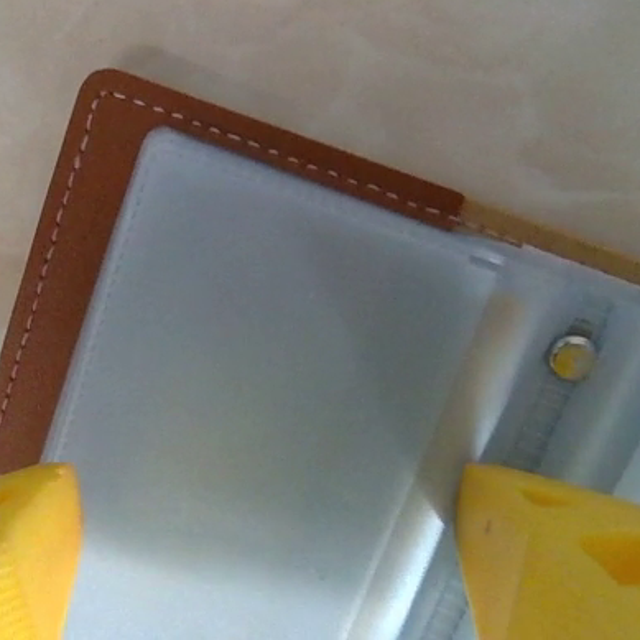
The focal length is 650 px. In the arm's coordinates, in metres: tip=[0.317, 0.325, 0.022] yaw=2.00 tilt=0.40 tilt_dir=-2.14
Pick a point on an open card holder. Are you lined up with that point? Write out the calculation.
Open card holder: pixel (265, 328)
Spot straight below the gripper: (272, 491)
Gap right in the picture: about -0.001 m
Gap up in the picture: about 0.025 m
Picture right, in the arm's axes = (cos(yaw), sin(yaw)) = (cos(2.00), sin(2.00)) = (-0.416, 0.909)
Picture up, in the arm's axes = (-sin(yaw), cos(yaw)) = (-0.909, -0.416)
Move = gap right * picture right + gap up * picture up = -0.001 * (-0.416, 0.909) + 0.025 * (-0.909, -0.416) = (-0.022, -0.011) m
New position = tip + move = (0.317, 0.325) + (-0.022, -0.011) = (0.295, 0.314) m
Distance to move = sqrt((-0.022)^2 + (-0.011)^2) = 0.025 m
Lined up (within 0.02 m)? 0.025 >= 0.02, so no
